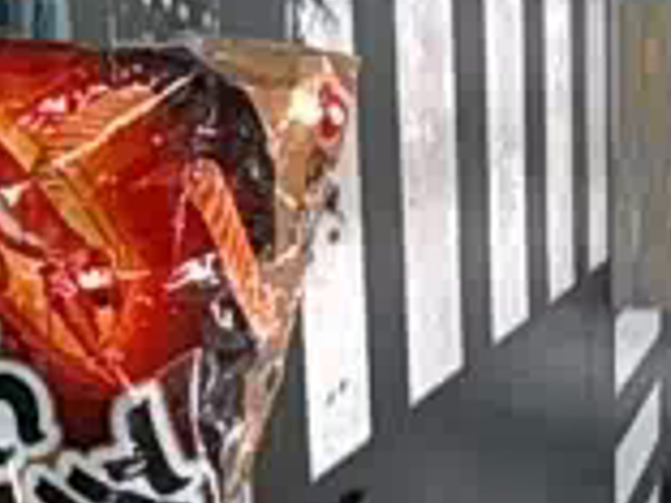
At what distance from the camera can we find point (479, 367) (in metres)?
4.00

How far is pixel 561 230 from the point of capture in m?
5.18

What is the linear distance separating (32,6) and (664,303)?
20.908 ft

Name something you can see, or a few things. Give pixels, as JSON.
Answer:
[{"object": "bag", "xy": [62, 217]}]

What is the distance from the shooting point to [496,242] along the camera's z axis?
13.650 feet

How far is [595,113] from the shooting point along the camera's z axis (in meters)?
5.91

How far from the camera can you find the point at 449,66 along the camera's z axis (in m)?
3.61

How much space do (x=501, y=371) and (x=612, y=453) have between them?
2.73 meters

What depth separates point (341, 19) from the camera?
9.147 feet

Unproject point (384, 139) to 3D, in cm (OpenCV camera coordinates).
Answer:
(14.8, -36.2, 308.1)

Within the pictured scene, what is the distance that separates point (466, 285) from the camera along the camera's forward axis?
3.83m

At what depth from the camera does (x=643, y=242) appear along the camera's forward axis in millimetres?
6633

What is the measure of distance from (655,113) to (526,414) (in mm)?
3121

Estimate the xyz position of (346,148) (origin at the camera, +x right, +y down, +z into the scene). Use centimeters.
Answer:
(2.1, -30.8, 282.3)

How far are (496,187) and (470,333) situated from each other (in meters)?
0.68
